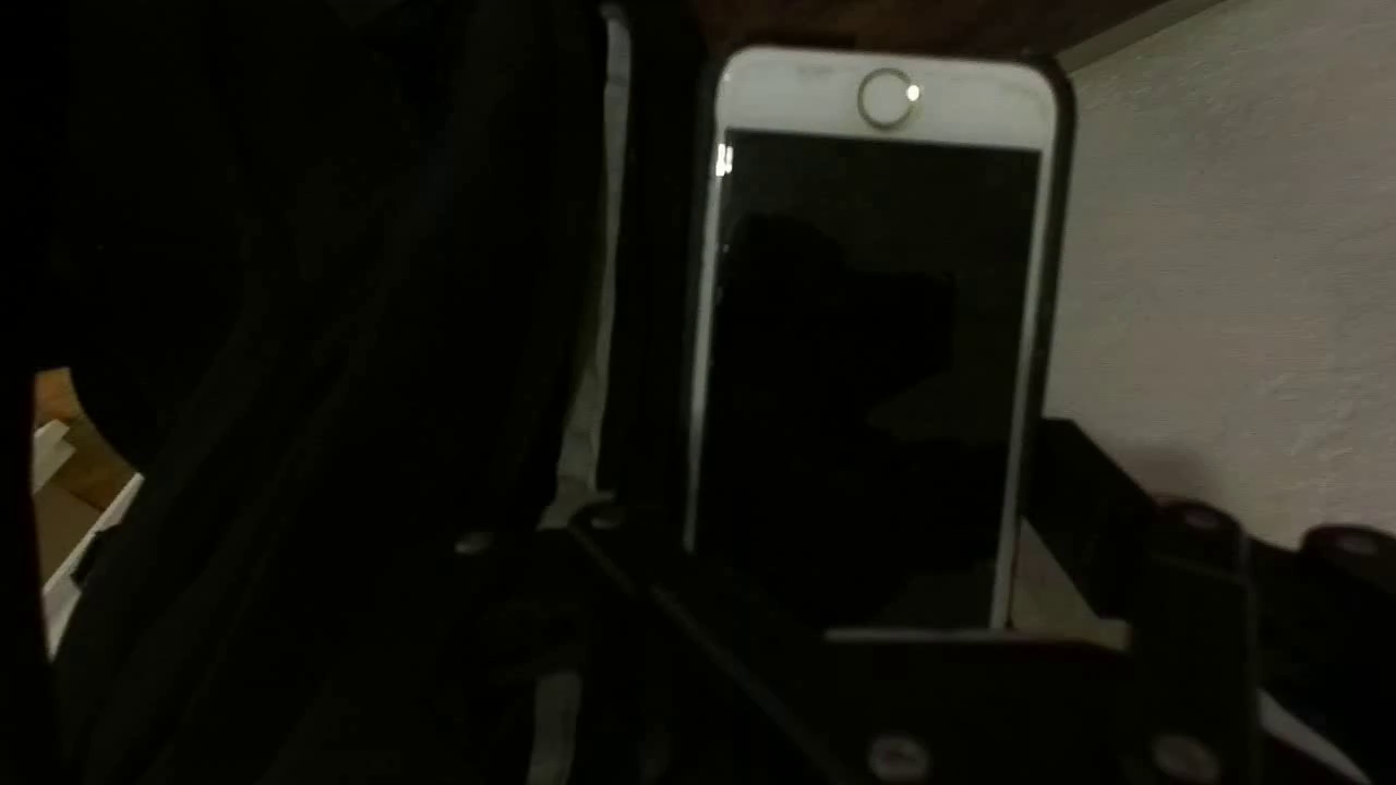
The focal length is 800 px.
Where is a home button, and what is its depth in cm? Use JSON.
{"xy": [887, 99], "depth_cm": 14.0}
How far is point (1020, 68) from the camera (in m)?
0.14
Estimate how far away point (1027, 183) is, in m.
0.14
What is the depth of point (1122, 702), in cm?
7.6
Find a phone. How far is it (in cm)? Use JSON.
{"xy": [873, 360], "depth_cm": 15.0}
